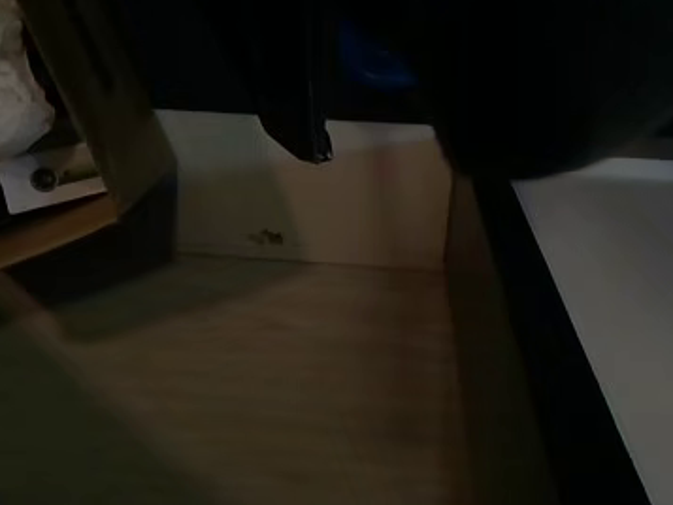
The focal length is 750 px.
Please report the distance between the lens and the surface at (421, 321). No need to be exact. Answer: 80 cm
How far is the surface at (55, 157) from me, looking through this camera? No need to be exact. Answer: 66 cm
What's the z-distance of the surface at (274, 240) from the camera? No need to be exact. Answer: 78 cm
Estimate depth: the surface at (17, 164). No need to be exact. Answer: 65 cm
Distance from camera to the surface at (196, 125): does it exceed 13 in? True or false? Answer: true
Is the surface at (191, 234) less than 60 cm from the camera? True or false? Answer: false
